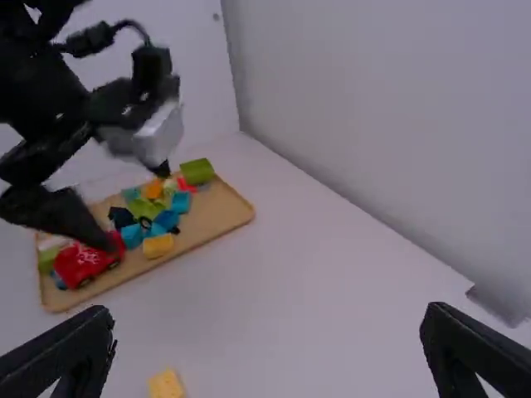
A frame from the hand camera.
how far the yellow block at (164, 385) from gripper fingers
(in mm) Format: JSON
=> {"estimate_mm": 354}
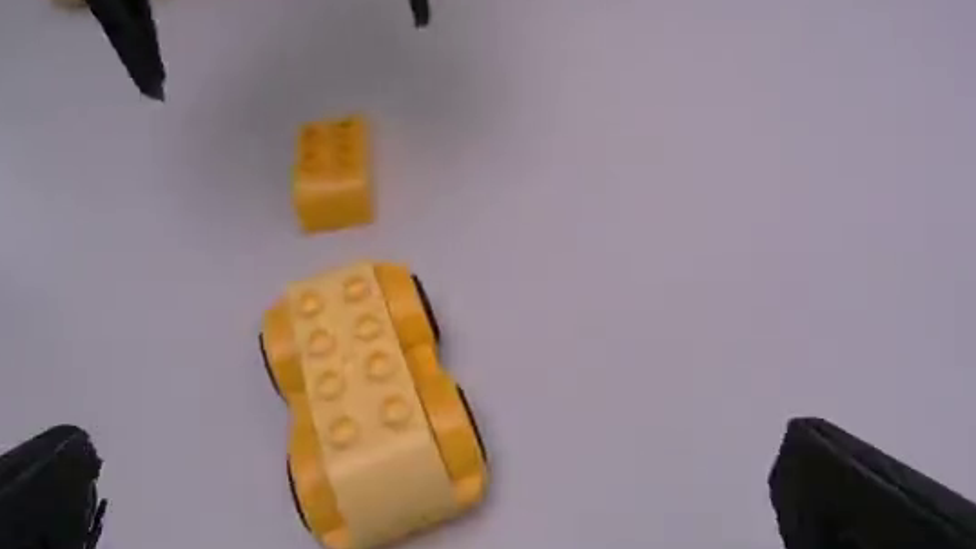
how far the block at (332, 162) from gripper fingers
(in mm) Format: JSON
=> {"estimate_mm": 225}
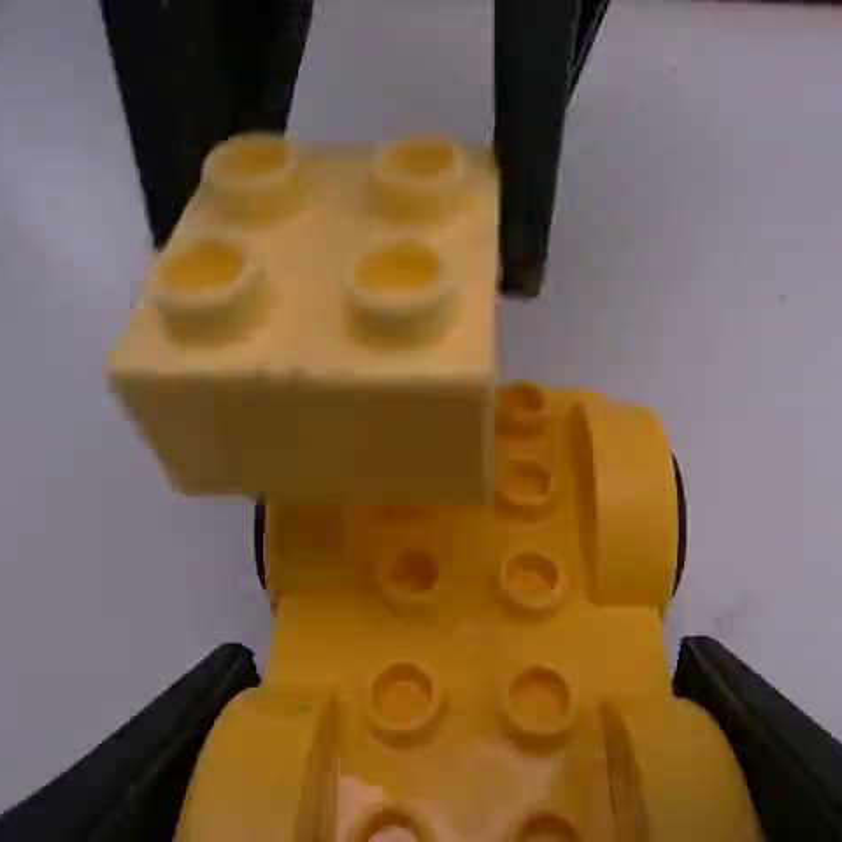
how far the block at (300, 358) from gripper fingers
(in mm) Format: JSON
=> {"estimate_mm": 58}
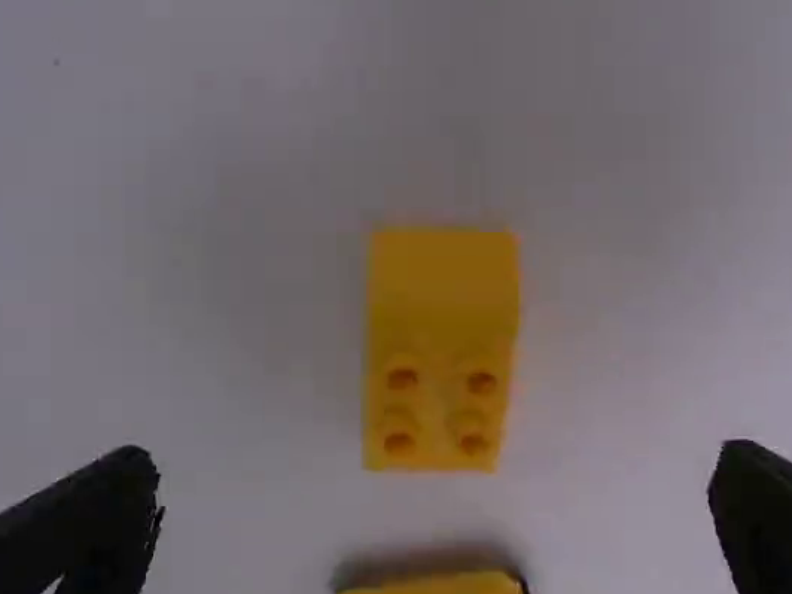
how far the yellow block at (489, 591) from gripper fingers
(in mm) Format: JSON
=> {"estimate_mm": 79}
